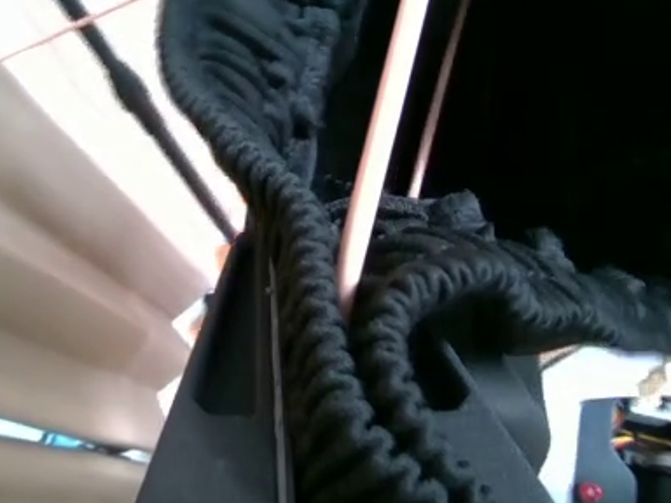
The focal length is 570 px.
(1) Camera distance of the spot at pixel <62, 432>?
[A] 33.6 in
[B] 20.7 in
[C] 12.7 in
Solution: A
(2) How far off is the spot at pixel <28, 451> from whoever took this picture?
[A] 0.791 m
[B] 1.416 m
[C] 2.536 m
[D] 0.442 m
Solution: A
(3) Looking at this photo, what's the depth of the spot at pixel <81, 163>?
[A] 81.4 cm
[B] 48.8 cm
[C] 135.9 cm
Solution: A
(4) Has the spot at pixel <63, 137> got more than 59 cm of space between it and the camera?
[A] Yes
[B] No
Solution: A
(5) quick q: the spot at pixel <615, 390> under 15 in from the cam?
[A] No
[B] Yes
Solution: A
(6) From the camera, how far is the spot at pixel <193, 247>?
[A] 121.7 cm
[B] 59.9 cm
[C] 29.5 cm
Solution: A
